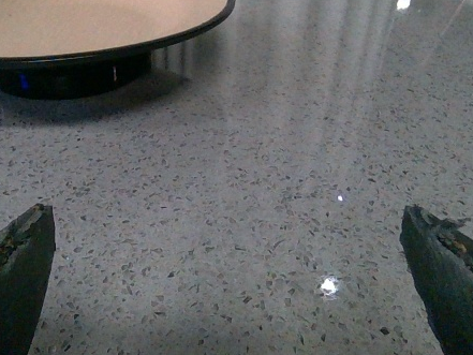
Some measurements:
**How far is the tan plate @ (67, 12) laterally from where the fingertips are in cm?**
10.3 cm left

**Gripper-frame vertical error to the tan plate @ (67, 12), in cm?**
2.4 cm down

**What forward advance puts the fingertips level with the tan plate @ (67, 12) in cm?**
about 26.1 cm

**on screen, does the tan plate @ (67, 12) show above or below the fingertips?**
above

